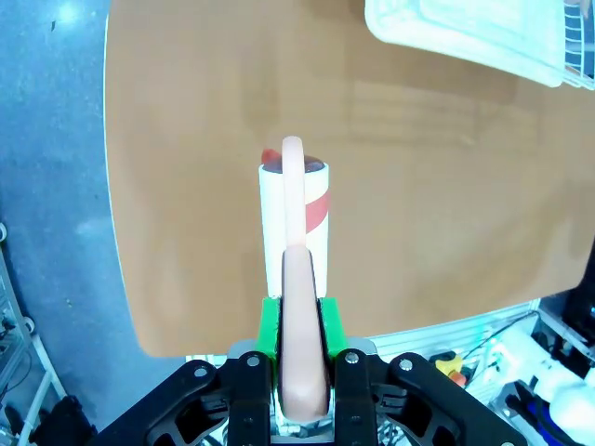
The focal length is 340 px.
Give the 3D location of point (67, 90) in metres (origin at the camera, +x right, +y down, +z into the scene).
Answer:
(-0.890, -0.533, 1.014)

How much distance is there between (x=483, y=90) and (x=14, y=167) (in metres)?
1.617

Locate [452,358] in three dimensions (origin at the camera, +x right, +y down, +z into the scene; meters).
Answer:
(0.417, 0.351, 0.797)

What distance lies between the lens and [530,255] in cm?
66.0

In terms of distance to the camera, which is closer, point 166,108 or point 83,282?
point 166,108

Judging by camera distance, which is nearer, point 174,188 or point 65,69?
point 174,188

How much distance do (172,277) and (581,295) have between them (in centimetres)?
276.5

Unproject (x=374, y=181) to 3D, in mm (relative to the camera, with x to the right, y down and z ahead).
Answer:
(120, -72, 514)

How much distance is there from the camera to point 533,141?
562 mm

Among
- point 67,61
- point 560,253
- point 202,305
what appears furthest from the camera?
point 67,61

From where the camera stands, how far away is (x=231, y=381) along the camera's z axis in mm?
94

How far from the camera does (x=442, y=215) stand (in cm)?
56.4

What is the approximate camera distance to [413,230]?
0.560 metres

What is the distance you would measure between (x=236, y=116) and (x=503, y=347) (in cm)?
95.1

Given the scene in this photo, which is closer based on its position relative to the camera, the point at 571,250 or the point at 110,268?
the point at 571,250

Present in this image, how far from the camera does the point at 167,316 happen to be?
0.515 meters

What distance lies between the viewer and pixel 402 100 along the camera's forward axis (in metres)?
0.481

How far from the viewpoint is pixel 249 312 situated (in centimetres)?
54.3

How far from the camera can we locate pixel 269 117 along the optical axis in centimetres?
45.0

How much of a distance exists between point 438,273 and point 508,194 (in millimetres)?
219

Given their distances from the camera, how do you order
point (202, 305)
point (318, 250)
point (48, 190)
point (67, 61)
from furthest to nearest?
point (48, 190) > point (67, 61) > point (202, 305) > point (318, 250)

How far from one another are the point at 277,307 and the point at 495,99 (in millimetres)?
594

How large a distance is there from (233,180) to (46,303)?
141.9cm
